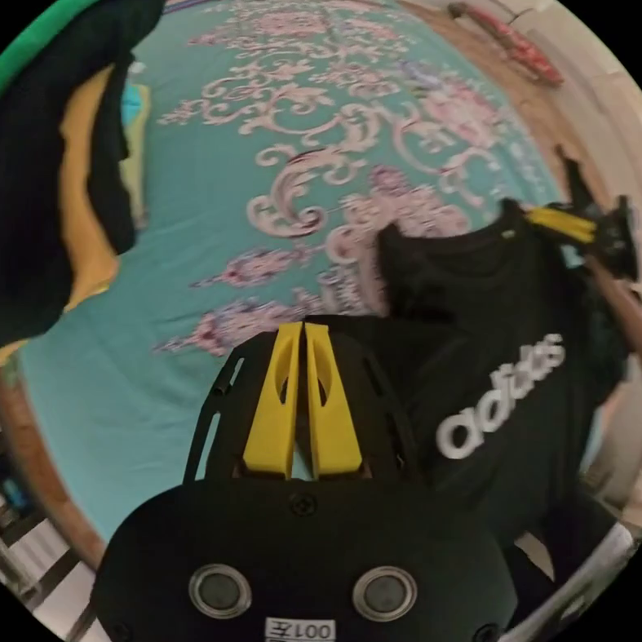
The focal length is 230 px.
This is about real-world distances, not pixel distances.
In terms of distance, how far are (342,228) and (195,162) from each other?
19.9cm

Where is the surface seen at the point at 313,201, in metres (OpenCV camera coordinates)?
(-0.007, -0.128, 0.229)

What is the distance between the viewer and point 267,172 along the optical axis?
225 mm

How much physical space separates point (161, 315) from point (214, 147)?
21.4cm

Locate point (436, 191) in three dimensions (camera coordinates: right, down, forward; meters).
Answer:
(0.149, -0.166, 0.249)

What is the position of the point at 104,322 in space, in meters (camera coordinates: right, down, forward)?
(-0.258, 0.000, 0.199)

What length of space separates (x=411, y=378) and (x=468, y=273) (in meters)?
0.141

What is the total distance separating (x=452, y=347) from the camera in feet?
0.751

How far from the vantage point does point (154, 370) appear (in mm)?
206

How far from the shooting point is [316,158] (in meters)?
0.232

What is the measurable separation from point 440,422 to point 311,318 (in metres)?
0.185

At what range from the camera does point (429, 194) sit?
0.810 ft

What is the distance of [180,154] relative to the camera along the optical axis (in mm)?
213

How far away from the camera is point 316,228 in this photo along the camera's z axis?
0.749ft

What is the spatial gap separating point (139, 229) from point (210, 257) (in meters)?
0.109

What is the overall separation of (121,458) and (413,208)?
49.2cm

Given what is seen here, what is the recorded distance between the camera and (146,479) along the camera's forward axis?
0.201 meters

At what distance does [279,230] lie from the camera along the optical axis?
22.4cm
